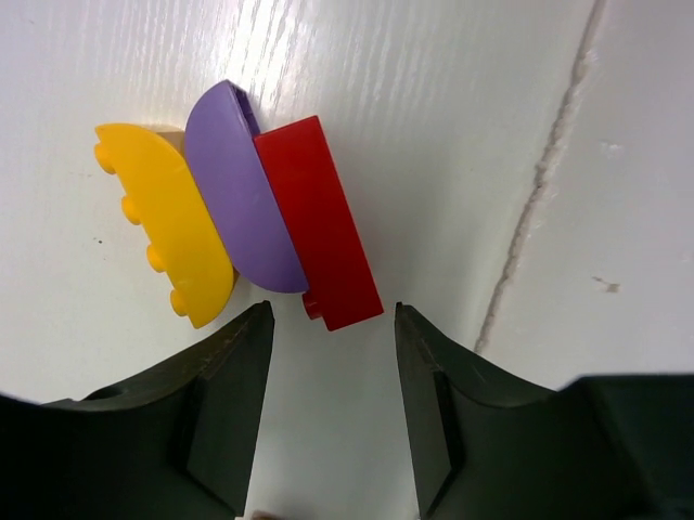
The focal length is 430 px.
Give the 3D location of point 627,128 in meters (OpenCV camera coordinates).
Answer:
(0.098, -0.047, 0.150)

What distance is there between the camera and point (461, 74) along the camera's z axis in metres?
0.144

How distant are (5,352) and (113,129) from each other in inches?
4.15

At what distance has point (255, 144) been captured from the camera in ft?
0.379

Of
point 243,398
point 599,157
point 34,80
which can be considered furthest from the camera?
point 599,157

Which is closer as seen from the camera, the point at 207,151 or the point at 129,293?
the point at 207,151

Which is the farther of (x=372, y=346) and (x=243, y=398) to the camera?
(x=372, y=346)

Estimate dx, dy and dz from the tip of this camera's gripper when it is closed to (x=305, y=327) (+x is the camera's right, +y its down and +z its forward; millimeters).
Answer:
(-11, 8, 16)

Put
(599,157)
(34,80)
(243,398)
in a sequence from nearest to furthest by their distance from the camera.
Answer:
(243,398)
(34,80)
(599,157)

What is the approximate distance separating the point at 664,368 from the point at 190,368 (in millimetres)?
193

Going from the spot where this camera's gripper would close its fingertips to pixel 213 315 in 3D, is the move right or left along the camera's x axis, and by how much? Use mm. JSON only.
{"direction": "left", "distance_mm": 35}

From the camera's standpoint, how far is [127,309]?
6.17 inches

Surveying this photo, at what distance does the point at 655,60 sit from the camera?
0.473 feet

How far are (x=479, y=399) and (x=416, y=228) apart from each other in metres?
0.099

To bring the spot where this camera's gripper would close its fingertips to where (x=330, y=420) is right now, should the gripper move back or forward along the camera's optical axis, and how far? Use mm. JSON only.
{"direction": "forward", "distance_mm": 29}

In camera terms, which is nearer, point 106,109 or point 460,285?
point 106,109

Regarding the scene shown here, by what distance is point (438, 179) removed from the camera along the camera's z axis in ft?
0.503

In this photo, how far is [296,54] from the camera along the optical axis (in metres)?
0.137

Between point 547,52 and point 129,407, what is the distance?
0.159 m

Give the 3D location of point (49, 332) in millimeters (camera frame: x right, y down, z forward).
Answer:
(-112, 27, 156)

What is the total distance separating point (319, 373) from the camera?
0.562 feet

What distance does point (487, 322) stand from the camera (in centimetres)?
17.0

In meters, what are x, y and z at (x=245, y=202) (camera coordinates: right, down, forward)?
(-0.030, -0.016, 0.120)

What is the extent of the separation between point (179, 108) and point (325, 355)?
0.341 feet

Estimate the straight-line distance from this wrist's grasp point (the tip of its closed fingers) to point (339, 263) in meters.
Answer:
0.028

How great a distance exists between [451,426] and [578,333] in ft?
0.422

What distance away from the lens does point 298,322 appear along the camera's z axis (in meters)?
0.164
